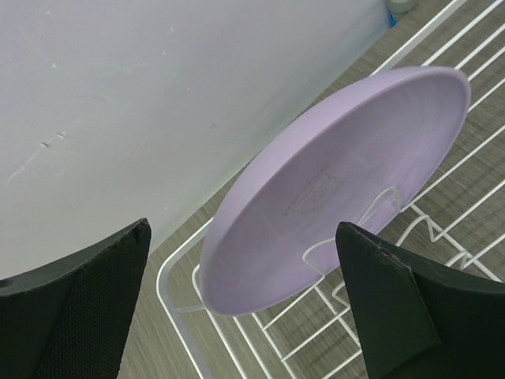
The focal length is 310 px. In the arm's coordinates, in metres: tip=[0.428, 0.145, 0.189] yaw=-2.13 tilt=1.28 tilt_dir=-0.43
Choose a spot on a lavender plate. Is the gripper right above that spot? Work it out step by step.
Lavender plate: pixel (339, 190)
Spot straight below the gripper: (291, 256)
Error right in the picture ≈ 0.041 m
Error up in the picture ≈ 0.039 m
Picture right, in the arm's axes = (cos(yaw), sin(yaw)) = (cos(-2.13), sin(-2.13)) = (-0.531, -0.848)
Picture up, in the arm's axes = (-sin(yaw), cos(yaw)) = (0.848, -0.531)
Move = error right * picture right + error up * picture up = 0.041 * (-0.531, -0.848) + 0.039 * (0.848, -0.531) = (0.011, -0.055) m
Goal = tip + move = (0.428, 0.145) + (0.011, -0.055) = (0.439, 0.090) m
Length of the move = sqrt(0.011^2 + (-0.055)^2) = 0.056 m
Lined up (within 0.02 m)? 0.056 >= 0.02, so no
